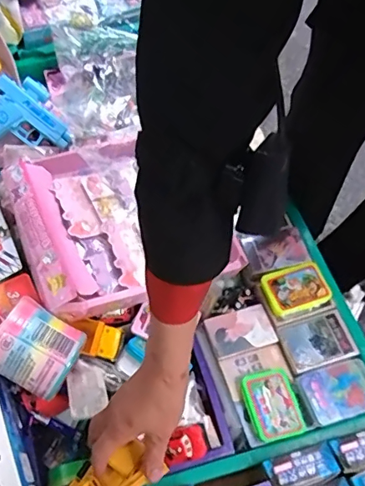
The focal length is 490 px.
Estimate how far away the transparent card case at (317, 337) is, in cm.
65.7
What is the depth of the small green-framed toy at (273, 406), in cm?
61.6
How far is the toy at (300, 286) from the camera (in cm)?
67.8
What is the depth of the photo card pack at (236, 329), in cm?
66.8
